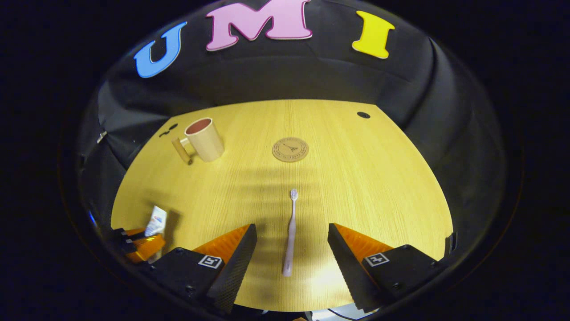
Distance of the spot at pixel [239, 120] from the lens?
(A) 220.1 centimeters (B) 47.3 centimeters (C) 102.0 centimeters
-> B
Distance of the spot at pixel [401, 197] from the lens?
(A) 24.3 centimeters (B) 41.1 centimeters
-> A
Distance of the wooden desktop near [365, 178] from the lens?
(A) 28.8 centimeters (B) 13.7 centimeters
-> A
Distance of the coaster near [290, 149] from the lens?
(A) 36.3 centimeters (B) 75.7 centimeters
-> A
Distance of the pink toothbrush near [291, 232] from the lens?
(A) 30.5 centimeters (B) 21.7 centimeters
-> B
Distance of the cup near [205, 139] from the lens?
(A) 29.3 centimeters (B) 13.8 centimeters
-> A
